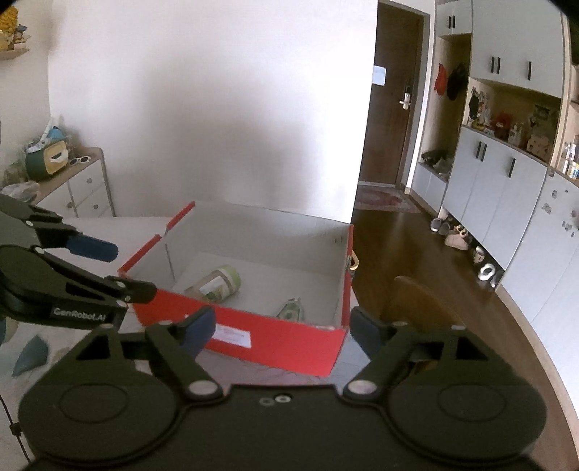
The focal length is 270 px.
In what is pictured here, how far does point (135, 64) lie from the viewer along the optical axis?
0.829 m

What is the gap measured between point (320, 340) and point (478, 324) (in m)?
1.531

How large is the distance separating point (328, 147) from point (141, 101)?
865 mm

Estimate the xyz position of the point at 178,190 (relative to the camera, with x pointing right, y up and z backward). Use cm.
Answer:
(-50.2, 26.6, -119.7)

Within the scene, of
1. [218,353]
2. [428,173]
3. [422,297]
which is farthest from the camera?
[428,173]

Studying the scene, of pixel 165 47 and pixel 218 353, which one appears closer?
pixel 218 353

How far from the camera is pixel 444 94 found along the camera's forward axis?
6.630 ft

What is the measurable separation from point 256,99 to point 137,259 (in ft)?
3.027

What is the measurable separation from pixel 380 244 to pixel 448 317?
1.617 meters

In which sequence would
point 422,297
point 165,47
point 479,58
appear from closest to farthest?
point 422,297, point 165,47, point 479,58

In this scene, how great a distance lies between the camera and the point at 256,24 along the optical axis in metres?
0.796

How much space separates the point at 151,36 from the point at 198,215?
0.977 meters

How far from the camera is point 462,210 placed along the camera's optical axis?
1.827 meters

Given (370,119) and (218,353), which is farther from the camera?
(370,119)

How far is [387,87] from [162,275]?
2.724 meters

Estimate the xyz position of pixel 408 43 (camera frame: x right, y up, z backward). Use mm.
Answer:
(1248, 2035, -1914)

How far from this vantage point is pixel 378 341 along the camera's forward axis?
0.106m

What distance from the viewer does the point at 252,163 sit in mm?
1154

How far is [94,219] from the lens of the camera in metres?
0.576

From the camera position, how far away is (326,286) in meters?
0.429

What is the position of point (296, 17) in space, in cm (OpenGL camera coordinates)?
(4.7, 91.4, -78.4)

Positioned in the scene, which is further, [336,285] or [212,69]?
[212,69]

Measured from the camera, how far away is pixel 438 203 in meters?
2.187
